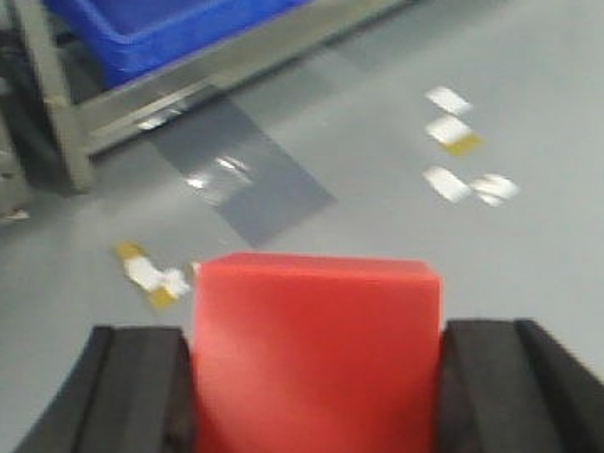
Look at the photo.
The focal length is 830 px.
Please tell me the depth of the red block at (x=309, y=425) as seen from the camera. 0.11 meters
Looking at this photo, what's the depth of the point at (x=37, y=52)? 1.33 meters
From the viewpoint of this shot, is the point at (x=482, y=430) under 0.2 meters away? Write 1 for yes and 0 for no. 1
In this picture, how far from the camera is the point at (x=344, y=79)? 1.66 meters
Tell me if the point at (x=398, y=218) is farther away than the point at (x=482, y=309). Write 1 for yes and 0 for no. 1
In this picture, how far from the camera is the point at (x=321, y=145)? 1.54 meters
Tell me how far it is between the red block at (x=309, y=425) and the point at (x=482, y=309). 1.05 meters
